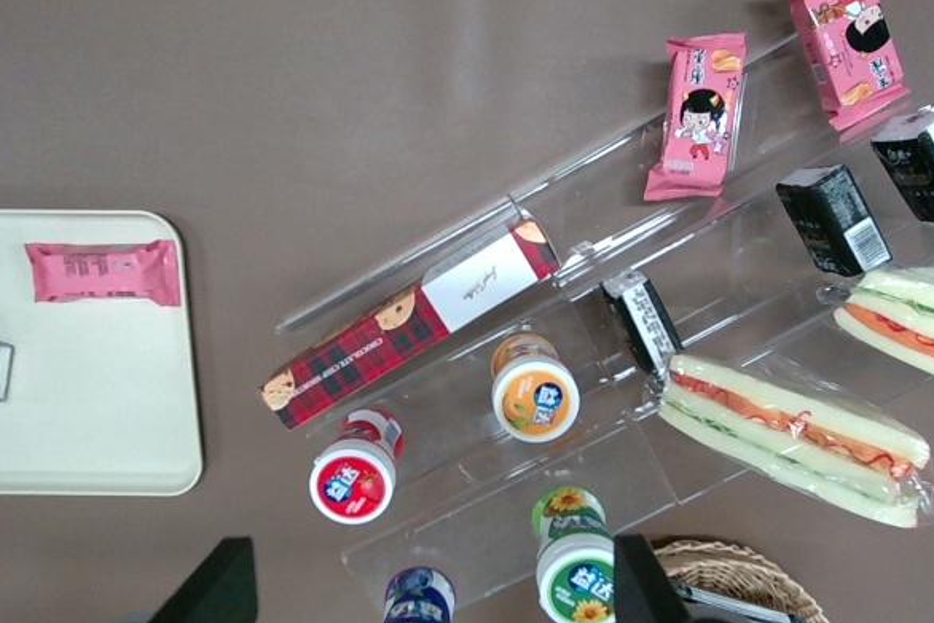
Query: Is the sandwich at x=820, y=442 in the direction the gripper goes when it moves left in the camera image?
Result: no
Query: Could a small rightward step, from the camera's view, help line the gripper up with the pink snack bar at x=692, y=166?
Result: yes
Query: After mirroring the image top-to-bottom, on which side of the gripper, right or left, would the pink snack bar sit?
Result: right
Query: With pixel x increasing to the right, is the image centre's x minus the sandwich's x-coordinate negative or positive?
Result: negative
